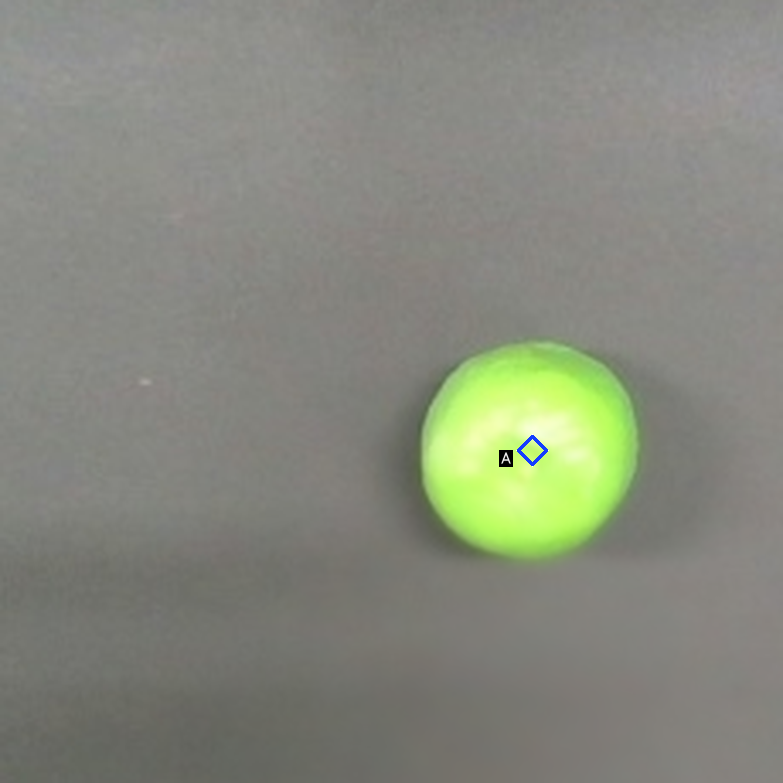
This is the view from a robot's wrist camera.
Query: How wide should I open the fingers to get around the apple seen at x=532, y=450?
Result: 75 mm.
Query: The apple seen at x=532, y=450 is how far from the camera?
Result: 441 mm.
